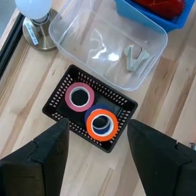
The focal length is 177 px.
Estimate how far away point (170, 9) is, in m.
0.37
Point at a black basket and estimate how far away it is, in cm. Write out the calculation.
Position in the image: (58, 102)
Edges: (56, 87), (123, 129)
Size in the image = √((123 - 56)² + (129 - 87)²) = 79 px
Actual size ≈ 15.5 cm
Depth = focal length × actual size / size in the image = 177 × 15.5 / 79 = 34.7 cm
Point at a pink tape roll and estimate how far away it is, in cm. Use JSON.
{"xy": [80, 97], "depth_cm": 37.8}
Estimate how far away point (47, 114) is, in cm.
34.0
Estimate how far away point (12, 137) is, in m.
0.39
